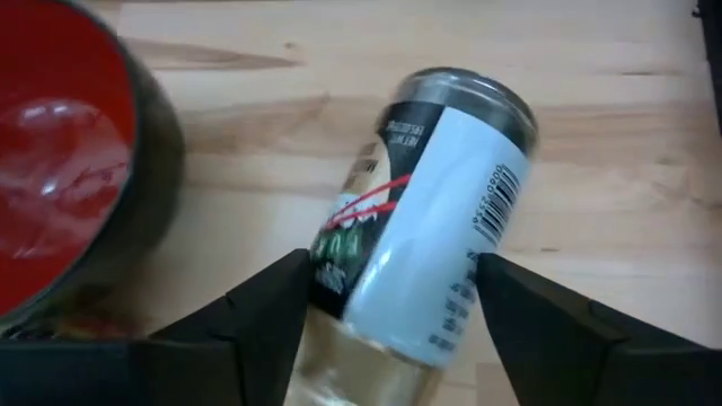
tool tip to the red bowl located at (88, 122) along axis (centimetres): 4
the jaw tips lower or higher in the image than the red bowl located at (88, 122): lower
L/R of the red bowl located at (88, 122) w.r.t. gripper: left
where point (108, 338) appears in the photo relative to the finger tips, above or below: below
